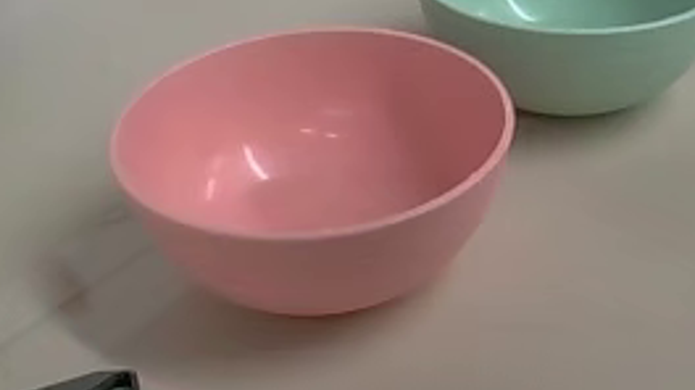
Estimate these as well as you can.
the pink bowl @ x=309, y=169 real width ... 12.3 cm.
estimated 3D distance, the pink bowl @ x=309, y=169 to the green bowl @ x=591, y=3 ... 17.7 cm.
